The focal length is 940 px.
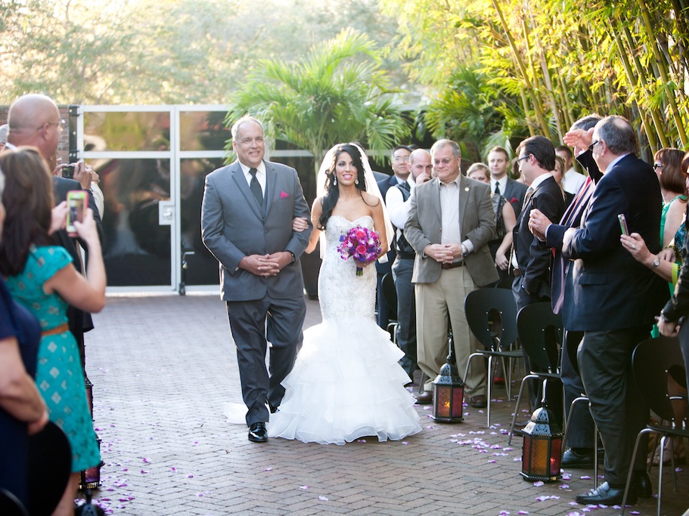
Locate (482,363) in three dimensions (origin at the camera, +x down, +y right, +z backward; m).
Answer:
(0.94, 1.23, -8.33)

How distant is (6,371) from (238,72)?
35435mm

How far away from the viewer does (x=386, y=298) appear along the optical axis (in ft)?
31.5

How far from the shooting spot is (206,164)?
18.4m

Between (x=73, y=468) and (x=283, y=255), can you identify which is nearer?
(x=73, y=468)

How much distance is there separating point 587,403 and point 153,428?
332cm

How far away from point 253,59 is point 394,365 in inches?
1243

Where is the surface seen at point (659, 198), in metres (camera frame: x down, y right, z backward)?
(-0.34, 1.80, -5.35)

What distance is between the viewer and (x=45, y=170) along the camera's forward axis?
11.4 ft

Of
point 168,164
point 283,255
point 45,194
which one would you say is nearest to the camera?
point 45,194

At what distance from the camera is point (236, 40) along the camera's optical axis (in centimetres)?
3833

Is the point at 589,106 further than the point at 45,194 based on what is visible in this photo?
Yes

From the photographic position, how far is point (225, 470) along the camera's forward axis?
19.8 feet

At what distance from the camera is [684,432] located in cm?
473

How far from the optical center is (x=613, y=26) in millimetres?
7387

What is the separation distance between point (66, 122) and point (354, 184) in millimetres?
11250

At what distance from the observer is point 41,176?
345cm

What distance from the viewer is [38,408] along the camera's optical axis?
3041 millimetres

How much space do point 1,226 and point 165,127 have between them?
15411 millimetres

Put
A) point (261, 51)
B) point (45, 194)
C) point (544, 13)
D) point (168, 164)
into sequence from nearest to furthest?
point (45, 194)
point (544, 13)
point (168, 164)
point (261, 51)

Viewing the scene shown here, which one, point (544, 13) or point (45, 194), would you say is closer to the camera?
point (45, 194)

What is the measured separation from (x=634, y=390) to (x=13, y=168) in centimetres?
358

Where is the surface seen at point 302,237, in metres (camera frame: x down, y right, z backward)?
(-0.16, -0.33, -7.22)
